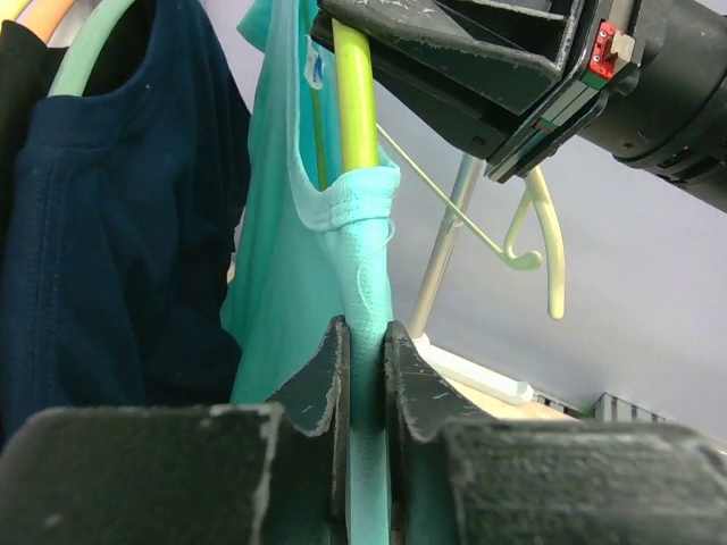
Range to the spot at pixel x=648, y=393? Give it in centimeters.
I'd estimate 64.3 centimeters.
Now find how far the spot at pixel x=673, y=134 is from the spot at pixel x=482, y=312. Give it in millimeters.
~502 millimeters
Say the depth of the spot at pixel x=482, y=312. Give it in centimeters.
64.4 centimeters, roughly.
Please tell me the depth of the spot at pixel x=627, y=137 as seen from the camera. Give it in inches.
Approximately 6.4 inches.
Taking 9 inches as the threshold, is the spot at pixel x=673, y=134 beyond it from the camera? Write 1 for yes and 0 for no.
0
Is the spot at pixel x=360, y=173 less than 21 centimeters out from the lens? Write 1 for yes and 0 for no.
1
